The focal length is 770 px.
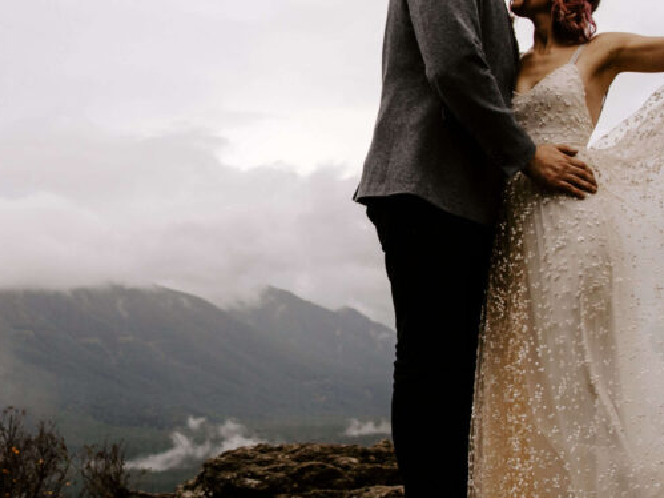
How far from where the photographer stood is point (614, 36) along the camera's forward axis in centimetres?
315

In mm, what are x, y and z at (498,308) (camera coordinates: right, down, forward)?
(658, 228, 3036)

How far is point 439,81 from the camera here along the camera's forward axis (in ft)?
8.99

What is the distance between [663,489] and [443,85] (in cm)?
159

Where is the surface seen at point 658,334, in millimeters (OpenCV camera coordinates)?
(1219, 315, 2868)

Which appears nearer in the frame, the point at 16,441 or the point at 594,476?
the point at 594,476

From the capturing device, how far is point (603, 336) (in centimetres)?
285

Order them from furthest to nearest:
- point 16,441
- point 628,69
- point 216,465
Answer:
point 16,441 > point 216,465 > point 628,69

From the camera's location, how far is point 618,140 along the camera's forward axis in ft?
10.3

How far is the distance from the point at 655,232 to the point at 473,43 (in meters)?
1.04

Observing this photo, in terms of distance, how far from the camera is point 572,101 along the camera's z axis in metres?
2.98

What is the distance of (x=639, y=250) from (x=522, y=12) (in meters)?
1.15

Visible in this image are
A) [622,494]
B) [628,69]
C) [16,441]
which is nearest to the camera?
[622,494]

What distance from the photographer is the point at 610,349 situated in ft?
9.34

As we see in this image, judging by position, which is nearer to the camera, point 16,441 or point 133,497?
point 133,497

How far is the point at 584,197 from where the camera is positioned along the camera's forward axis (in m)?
2.88

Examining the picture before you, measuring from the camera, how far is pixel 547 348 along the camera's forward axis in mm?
2868

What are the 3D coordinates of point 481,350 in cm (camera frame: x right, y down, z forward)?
(60, 40, 307)

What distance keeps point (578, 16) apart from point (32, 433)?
42.0 feet

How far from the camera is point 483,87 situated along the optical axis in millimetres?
2709

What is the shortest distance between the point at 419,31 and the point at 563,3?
759 millimetres

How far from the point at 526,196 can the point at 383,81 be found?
74 cm
